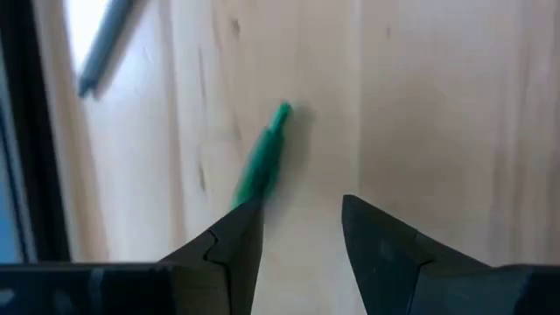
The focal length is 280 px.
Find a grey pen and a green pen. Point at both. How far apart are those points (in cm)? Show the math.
Grey pen: pixel (88, 75), depth ~ 15.6 cm
Green pen: pixel (259, 174), depth ~ 12.7 cm
Difference across the image ~ 11.1 cm
Depth difference = 15.6 - 12.7 = 2.9 cm
Straight-line distance = sqrt(difference across the image**2 + depth difference**2) = sqrt(11.1**2 + 2.9**2) = 11.5 cm
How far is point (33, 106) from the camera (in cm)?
17.3
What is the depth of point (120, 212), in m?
0.168
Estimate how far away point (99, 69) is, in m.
0.154
